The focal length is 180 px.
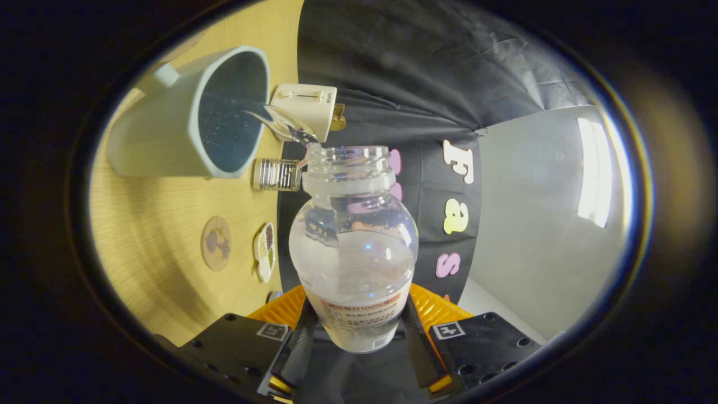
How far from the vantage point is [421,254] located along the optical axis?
98.9 cm

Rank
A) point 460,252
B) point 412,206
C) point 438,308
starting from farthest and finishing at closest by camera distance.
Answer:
1. point 460,252
2. point 412,206
3. point 438,308

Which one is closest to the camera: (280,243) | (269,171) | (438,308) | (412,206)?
(438,308)

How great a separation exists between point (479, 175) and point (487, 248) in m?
0.70

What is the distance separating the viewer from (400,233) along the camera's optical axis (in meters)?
0.08

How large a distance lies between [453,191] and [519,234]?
685 millimetres

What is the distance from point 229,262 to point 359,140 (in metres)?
0.83

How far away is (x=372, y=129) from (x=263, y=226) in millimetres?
771

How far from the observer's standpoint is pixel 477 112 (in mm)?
917

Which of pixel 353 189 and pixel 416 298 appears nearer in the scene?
pixel 353 189

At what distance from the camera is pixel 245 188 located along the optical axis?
299mm

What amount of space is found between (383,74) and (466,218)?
45.41 inches

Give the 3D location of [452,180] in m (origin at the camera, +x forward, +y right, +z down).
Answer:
(1.101, 0.584, -0.217)

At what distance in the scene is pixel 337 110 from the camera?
451 millimetres

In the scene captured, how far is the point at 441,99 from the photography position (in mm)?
835

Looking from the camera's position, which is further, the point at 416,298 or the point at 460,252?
the point at 460,252

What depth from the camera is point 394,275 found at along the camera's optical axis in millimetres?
79

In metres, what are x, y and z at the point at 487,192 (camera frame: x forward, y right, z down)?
(1.250, 1.010, -0.158)

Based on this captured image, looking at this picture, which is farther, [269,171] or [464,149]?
[464,149]

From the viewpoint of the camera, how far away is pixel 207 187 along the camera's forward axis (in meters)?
0.16

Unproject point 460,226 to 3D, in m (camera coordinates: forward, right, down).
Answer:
(1.135, 0.666, 0.140)

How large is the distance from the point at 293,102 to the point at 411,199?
0.79 m

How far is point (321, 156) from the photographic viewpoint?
0.07 metres
